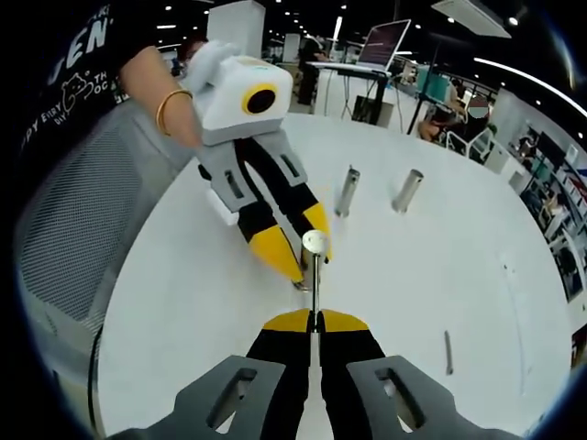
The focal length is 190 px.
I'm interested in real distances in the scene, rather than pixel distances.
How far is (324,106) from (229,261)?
6.753 feet

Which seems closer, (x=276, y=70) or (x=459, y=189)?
(x=276, y=70)

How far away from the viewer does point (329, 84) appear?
1.587 metres

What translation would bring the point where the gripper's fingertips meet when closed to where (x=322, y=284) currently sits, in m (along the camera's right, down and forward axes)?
(0.012, -0.004, 0.052)

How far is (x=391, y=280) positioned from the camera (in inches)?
7.29

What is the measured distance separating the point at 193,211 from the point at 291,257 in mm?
161

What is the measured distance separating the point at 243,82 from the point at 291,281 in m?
0.167

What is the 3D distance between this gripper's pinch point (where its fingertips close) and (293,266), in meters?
0.036

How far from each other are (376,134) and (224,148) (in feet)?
1.478

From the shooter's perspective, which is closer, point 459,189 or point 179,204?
point 179,204

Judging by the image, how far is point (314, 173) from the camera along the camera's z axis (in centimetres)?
29.5

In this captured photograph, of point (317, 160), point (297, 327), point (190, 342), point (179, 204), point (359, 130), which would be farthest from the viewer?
point (359, 130)

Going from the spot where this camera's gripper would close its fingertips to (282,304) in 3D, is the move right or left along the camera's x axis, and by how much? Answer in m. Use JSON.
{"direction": "left", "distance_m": 0.025}

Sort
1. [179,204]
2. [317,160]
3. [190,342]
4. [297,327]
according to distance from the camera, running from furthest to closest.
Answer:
[317,160] > [179,204] > [190,342] > [297,327]

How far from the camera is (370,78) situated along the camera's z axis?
551 millimetres

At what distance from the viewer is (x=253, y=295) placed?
16.3cm

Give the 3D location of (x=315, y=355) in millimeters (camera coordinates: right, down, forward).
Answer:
(8, 107, 132)

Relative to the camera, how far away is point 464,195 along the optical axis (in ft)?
1.085

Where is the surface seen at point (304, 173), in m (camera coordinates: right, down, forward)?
(-0.002, -0.044, 0.167)

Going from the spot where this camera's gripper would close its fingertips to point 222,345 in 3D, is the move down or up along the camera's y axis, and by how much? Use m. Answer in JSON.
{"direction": "down", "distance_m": 0.039}

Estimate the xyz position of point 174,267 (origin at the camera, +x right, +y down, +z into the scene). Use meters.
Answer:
(-0.137, 0.045, 0.167)

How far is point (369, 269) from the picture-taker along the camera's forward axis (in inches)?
7.59

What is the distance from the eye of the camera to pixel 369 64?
1.738 feet

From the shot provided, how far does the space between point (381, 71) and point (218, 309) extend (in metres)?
0.696

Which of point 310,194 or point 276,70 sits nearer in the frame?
point 276,70

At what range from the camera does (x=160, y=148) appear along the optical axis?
0.250 metres

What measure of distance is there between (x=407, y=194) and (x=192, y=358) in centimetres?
30.5
